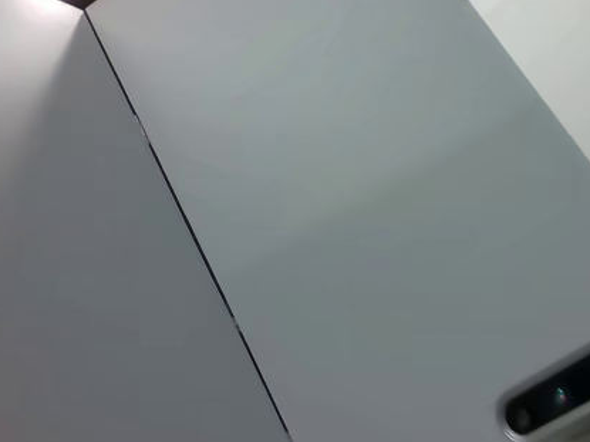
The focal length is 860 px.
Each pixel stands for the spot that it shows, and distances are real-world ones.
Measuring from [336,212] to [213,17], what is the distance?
0.313 meters

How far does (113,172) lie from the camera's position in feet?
3.176

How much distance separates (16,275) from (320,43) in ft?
1.496

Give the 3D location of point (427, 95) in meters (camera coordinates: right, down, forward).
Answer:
(0.145, -0.138, 0.943)

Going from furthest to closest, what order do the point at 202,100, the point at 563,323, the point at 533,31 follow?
the point at 533,31 → the point at 202,100 → the point at 563,323

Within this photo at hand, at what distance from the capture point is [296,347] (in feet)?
3.090

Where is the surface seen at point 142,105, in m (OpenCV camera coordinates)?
(-0.192, -0.146, 1.094)

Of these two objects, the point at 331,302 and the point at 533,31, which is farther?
the point at 533,31

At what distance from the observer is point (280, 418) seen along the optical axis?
3.058ft

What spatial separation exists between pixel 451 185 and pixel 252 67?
0.967 feet

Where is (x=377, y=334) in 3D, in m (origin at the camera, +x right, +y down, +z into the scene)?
(0.086, 0.119, 0.909)

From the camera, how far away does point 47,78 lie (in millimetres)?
982

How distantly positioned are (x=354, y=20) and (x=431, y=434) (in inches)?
18.45

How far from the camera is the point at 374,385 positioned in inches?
35.41

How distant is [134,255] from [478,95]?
0.400 meters

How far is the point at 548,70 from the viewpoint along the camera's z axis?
1763 mm

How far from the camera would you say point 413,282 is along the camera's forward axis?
2.972 ft

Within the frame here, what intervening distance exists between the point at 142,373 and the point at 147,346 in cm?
3.4

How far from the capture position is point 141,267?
89.9cm

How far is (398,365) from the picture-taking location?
89.4cm

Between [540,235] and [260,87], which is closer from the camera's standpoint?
[540,235]

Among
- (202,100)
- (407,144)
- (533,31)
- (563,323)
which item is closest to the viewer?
(563,323)
